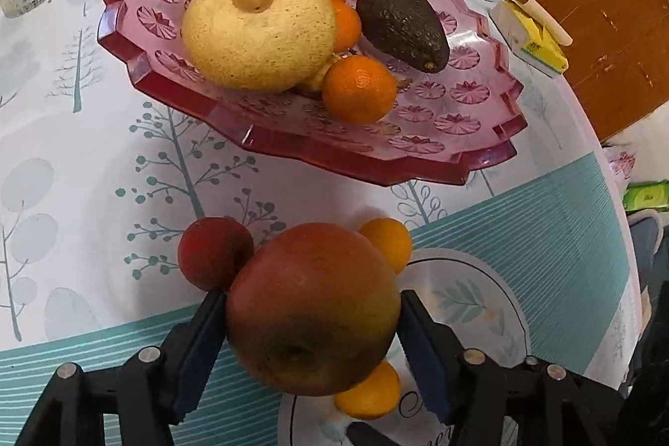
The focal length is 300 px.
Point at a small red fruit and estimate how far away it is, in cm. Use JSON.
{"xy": [214, 247], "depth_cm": 11.8}
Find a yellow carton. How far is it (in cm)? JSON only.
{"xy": [527, 37], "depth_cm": 29.6}
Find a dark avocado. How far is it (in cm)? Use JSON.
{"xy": [401, 24], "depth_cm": 16.8}
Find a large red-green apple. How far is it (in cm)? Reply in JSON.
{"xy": [313, 305], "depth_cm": 8.9}
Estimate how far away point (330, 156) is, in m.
0.098
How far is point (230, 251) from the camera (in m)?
0.121
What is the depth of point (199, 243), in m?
0.117
